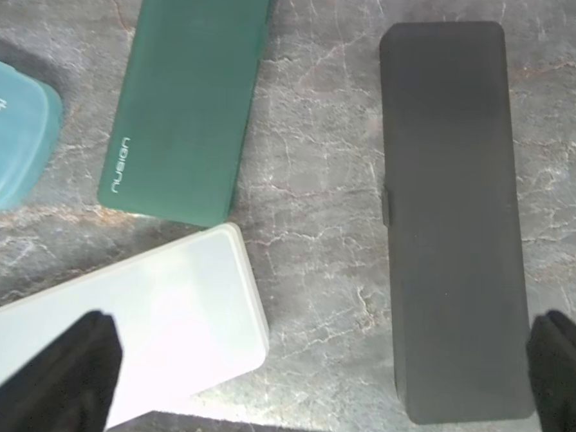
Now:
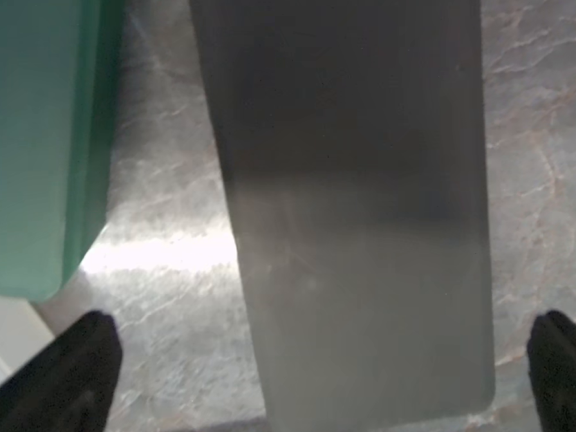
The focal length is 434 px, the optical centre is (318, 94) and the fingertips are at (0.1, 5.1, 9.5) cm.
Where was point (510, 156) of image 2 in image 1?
[545, 288]
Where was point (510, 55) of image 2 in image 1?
[548, 231]
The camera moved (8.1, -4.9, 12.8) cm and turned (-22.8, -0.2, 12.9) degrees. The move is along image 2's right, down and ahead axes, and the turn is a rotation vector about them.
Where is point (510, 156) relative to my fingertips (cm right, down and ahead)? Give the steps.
In image 1: (545, 288)
Lens distortion: small, but non-square pixels can throw off triangulation
Estimated depth ≈ 13.8 cm
Right of the camera ≈ 6.1 cm
Down from the camera ≈ 1.8 cm
Offset = (right, down, depth) - fingertips = (6.1, 1.8, 13.8) - (0.1, 5.1, 9.5) = (6.0, -3.3, 4.3) cm
Between the fingers? no
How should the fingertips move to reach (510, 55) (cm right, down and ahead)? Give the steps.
In image 1: (548, 231)
Lens distortion: small, but non-square pixels can throw off triangulation
Estimated depth ≈ 13.0 cm
Right of the camera = (x - centre x) · depth / focal length = (510 - 318) · 13.0 / 434 = 5.8 cm
Down from the camera = (y - centre y) · depth / focal length = (55 - 94) · 13.0 / 434 = -1.2 cm
Offset = (right, down, depth) - fingertips = (5.8, -1.2, 13.0) - (0.1, 5.1, 9.5) = (5.7, -6.3, 3.5) cm
Between the fingers? no
